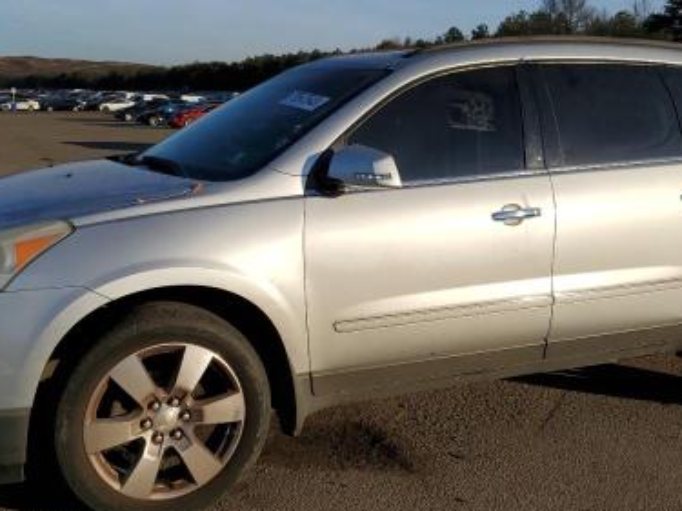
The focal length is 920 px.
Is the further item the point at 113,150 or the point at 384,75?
the point at 113,150

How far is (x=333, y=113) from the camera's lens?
12.3ft

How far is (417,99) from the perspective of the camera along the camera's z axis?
384cm

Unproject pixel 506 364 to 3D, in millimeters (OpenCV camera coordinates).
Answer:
(716, 471, 3985)

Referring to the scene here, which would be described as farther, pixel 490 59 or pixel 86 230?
pixel 490 59

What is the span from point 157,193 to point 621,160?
81.2 inches

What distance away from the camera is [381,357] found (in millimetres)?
3687

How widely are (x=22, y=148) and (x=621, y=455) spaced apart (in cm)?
2456

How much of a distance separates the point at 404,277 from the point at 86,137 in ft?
106

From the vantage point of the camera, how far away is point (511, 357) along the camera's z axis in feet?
13.0

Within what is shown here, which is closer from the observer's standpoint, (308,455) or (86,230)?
(86,230)

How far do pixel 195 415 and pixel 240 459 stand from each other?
0.85ft

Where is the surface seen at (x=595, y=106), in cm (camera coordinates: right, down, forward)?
(116, -68, 417)

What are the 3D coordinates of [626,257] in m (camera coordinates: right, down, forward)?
(1.27, 0.01, 4.06)

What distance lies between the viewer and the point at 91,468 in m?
3.27

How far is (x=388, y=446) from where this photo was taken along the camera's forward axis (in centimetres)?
415

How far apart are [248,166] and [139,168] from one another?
0.71m

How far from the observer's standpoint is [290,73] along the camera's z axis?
4633mm

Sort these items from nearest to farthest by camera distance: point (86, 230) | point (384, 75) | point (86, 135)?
point (86, 230) → point (384, 75) → point (86, 135)

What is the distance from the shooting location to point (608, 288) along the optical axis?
4.05 m

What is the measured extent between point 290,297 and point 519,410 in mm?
1671

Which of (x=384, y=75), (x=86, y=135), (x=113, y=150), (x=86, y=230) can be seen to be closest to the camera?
(x=86, y=230)

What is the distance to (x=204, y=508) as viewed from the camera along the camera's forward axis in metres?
3.45
